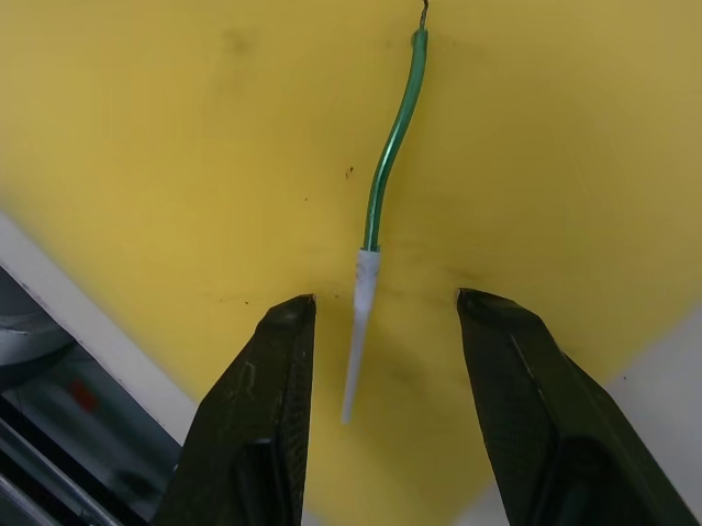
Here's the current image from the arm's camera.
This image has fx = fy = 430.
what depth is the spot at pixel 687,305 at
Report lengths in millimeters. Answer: approx. 98 mm
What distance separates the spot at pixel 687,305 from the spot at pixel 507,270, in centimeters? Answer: approx. 4.2 cm
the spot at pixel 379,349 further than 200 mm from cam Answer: no
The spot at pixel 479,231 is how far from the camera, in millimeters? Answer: approx. 99 mm
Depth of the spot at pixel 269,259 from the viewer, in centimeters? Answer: approx. 10.5 cm
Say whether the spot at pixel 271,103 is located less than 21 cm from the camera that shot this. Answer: yes
